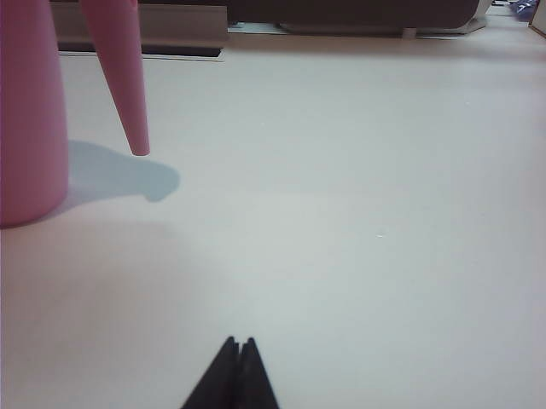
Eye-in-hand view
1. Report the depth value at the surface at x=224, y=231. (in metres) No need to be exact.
About 0.30m
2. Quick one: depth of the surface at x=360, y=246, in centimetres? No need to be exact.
About 29cm
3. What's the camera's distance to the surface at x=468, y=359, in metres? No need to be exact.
About 0.22m
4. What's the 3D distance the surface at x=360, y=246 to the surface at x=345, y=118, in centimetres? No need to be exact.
About 21cm
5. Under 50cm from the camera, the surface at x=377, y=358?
Yep
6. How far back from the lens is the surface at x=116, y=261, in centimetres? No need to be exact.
About 27cm
